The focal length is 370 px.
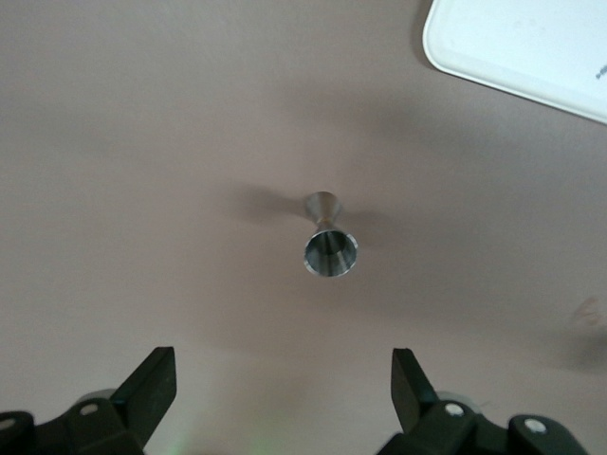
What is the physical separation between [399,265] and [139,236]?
31.8cm

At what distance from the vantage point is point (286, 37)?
1.152 feet

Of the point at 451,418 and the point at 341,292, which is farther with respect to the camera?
the point at 341,292

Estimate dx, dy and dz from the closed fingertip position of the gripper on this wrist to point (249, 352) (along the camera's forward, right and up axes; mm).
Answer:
(350, -69, -107)

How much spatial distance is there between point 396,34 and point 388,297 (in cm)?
30.6

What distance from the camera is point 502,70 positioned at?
0.37 metres

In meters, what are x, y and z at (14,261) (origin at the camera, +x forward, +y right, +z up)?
(0.444, -0.356, -0.036)

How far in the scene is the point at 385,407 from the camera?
569mm

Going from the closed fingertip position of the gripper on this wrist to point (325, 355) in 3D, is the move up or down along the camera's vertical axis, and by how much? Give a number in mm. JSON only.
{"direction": "down", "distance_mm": 114}

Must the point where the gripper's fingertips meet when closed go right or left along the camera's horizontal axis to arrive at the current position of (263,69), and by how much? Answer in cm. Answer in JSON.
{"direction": "left", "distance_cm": 3.3}

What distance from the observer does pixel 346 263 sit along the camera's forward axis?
33.5 cm

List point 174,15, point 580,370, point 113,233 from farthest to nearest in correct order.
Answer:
point 580,370 → point 113,233 → point 174,15

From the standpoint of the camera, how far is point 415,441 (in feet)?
0.28

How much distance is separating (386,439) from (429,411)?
58.3cm

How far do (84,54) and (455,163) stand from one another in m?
0.40

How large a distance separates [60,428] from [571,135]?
49.2 cm

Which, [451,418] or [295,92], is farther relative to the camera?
[295,92]

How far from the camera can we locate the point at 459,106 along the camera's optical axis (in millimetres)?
382

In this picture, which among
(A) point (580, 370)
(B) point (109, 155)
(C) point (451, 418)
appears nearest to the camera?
(C) point (451, 418)

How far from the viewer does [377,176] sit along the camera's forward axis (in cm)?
41.2

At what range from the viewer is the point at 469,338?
1.692 feet

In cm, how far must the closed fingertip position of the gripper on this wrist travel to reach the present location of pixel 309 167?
27.6

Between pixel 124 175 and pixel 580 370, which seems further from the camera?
pixel 580 370

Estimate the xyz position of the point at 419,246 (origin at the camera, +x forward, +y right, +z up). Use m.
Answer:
(0.451, 0.139, -0.019)

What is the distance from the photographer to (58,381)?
528 mm

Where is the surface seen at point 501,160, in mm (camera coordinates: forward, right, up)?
(408, 218, 79)

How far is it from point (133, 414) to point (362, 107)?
34.3 centimetres
